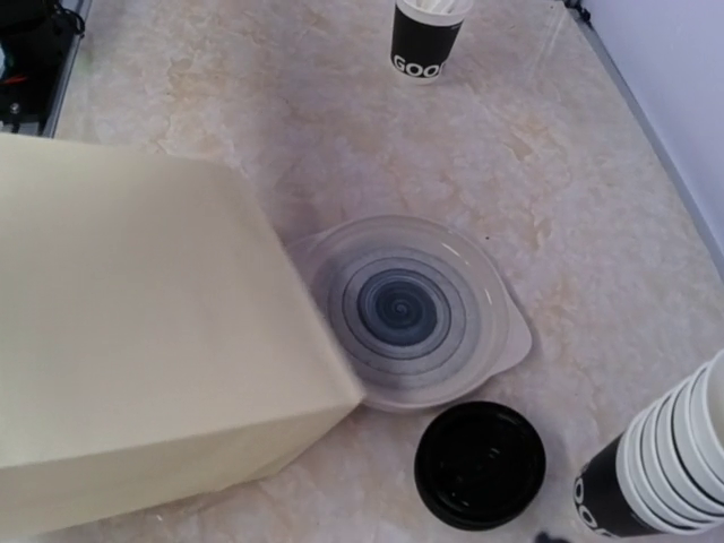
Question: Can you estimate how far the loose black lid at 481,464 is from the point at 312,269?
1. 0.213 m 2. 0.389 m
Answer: 1.

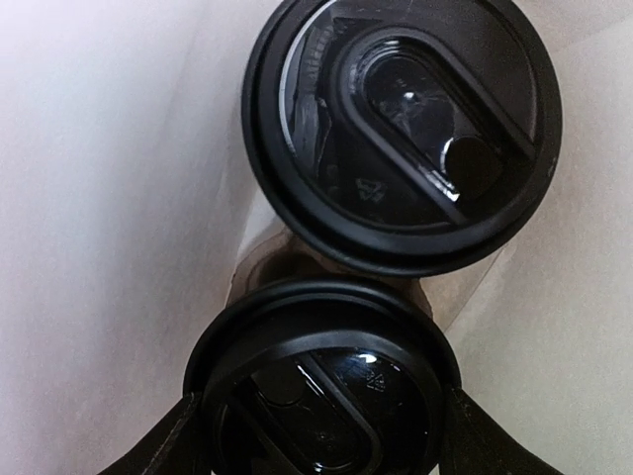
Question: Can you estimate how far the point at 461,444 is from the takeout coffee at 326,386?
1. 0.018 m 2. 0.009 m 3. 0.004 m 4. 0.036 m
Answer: 4.

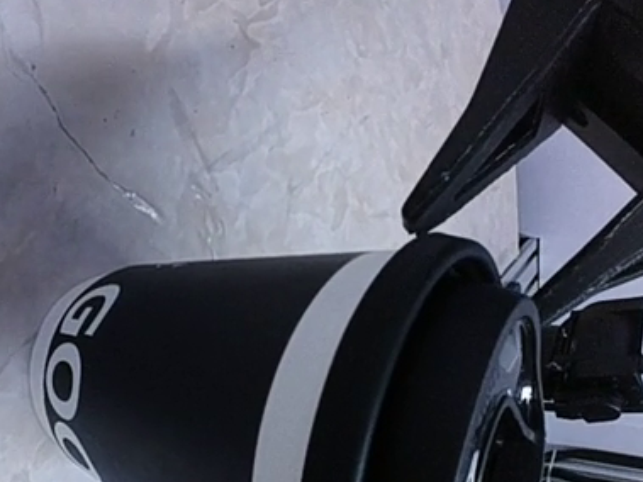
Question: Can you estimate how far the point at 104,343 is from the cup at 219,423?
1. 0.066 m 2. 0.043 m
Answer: 2.

